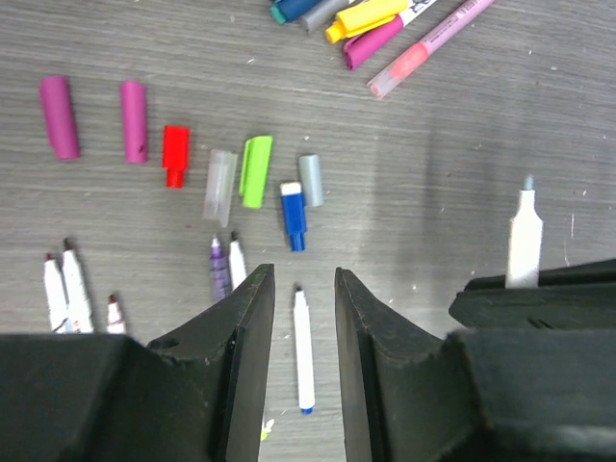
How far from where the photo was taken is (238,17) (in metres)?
0.213

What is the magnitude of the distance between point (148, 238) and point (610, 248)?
1.078 ft

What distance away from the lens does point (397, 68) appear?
0.224 metres

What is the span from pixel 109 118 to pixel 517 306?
22.7 centimetres

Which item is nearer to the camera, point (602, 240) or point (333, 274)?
point (333, 274)

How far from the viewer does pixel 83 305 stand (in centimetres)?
21.0

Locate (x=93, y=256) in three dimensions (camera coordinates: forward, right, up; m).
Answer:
(0.214, -0.123, -0.014)

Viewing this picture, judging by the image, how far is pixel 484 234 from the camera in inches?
10.25

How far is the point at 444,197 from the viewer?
0.824 feet

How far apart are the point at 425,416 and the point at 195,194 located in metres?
0.197

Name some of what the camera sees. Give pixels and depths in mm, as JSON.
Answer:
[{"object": "pen caps", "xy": [254, 170], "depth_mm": 216}, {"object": "table", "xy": [434, 192], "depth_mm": 249}]

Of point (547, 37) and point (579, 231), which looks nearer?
point (547, 37)

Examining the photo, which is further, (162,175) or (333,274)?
(333,274)

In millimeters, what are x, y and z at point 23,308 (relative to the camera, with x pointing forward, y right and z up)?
(211, -161, -43)

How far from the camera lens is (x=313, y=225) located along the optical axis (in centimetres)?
23.6

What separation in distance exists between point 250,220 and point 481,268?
163mm

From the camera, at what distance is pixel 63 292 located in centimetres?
20.7

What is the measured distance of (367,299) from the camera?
0.348 ft
